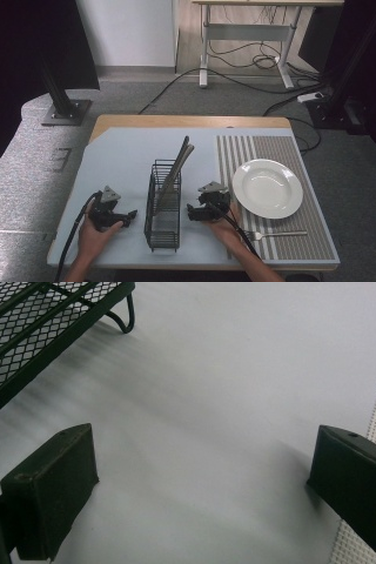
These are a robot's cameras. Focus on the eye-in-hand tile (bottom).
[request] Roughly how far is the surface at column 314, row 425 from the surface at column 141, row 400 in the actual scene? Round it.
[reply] Approx. 8 cm
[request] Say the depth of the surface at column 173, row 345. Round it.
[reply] Approx. 13 cm
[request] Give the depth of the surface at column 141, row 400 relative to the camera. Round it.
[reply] Approx. 12 cm
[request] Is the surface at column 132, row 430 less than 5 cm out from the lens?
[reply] No
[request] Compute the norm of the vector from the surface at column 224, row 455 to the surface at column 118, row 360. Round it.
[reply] Approx. 7 cm
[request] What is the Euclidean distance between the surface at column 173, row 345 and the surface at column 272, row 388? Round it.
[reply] Approx. 5 cm
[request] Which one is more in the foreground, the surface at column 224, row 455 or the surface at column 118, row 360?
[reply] The surface at column 224, row 455
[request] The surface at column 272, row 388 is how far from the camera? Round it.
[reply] Approx. 12 cm
